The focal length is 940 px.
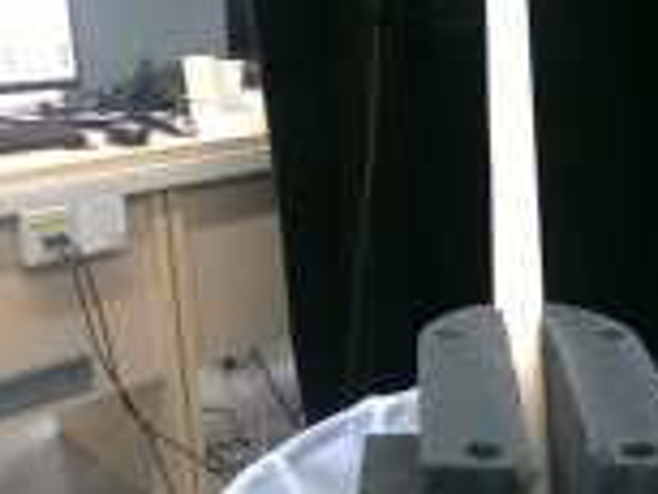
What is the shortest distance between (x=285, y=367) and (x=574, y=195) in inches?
48.58

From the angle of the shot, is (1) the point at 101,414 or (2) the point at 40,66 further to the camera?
(1) the point at 101,414

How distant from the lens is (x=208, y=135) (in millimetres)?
1740

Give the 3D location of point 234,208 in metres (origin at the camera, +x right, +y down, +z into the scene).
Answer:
(-0.166, -0.066, 1.727)

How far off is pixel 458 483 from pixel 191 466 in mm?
1750

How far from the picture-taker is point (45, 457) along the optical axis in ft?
6.969

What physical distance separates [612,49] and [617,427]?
124.0 centimetres

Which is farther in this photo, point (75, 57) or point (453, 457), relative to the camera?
point (75, 57)

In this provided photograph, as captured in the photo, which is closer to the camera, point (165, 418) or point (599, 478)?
point (599, 478)

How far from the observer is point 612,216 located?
1296mm

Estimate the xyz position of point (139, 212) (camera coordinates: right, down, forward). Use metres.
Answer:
(-0.310, -0.054, 1.611)

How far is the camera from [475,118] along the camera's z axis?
56.53 inches

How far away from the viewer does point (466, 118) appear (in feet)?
4.729

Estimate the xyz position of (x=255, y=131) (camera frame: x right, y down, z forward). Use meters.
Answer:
(-0.129, -0.210, 1.775)

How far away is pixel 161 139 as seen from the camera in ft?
5.608

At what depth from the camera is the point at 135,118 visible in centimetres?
179.9

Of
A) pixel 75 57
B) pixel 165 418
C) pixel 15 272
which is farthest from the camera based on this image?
pixel 75 57

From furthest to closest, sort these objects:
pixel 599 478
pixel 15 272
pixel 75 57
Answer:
pixel 75 57 > pixel 15 272 > pixel 599 478

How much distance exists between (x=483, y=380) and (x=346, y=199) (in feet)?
4.543

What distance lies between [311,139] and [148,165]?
12.47 inches

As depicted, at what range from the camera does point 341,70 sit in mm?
1427

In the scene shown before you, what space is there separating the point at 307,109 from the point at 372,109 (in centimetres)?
9.6

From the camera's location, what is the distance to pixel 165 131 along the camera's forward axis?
175.2cm
